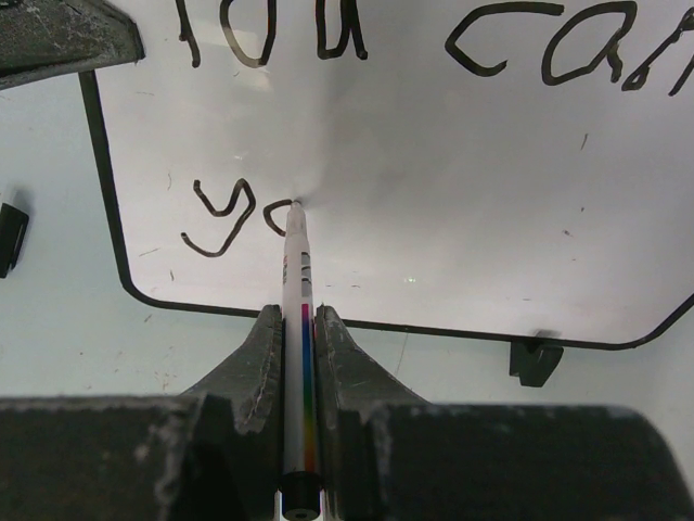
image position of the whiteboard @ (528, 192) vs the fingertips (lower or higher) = Higher.
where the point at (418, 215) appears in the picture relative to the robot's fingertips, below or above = Above.
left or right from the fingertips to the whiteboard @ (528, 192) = Right.
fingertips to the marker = 6.7 cm.
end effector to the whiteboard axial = 6.5 cm.
